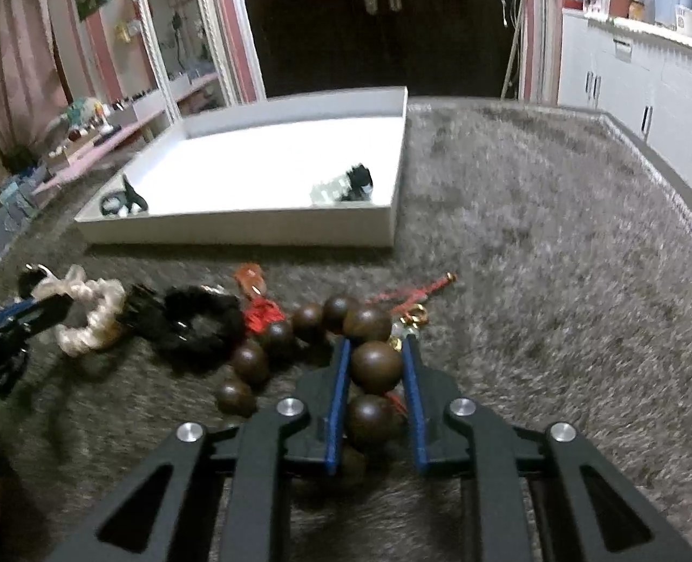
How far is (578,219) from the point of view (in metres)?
0.195

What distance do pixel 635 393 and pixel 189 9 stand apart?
6.894 ft

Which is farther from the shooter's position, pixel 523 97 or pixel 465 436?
pixel 523 97

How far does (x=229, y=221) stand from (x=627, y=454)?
265 millimetres

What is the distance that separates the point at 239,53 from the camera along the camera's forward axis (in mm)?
1333

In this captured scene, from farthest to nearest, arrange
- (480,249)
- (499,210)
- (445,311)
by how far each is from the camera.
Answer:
(499,210), (480,249), (445,311)

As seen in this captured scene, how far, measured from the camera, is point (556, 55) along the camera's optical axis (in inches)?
39.55

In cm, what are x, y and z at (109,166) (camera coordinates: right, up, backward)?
(-41.1, 18.3, -43.8)

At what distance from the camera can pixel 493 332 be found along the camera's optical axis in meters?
0.152

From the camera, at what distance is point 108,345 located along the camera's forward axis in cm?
18.1

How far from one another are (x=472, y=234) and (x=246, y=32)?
1.809 metres

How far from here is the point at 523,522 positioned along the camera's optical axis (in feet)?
0.128

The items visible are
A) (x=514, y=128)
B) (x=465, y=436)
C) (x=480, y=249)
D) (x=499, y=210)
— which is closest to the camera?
(x=465, y=436)

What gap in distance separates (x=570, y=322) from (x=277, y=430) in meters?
0.154

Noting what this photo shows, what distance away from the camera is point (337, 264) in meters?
0.205

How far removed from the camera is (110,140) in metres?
1.139

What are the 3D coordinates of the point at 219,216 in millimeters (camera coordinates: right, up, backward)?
(-86, 43, -212)

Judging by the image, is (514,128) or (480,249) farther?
(514,128)

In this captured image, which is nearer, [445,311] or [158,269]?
[445,311]

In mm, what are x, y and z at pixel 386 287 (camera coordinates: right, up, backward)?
(23, -4, -185)

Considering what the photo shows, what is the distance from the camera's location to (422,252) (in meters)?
0.199

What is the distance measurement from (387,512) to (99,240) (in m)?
0.340

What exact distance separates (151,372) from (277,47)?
185.2 cm
